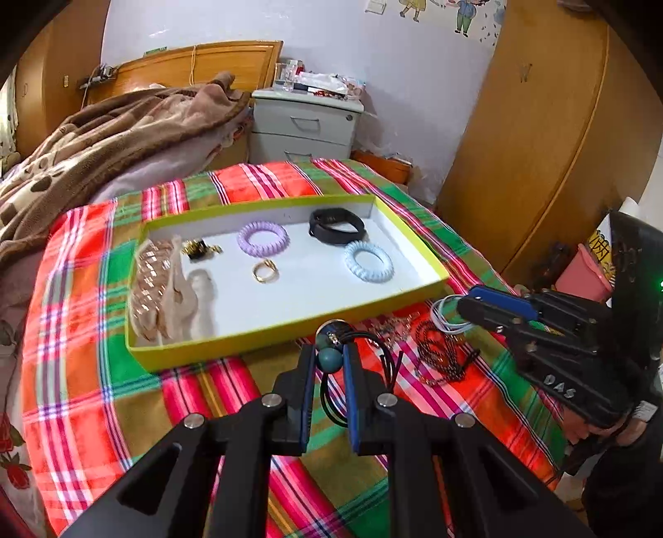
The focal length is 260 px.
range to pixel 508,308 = 6.1 in
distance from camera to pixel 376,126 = 40.5 in
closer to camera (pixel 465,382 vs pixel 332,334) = pixel 332,334
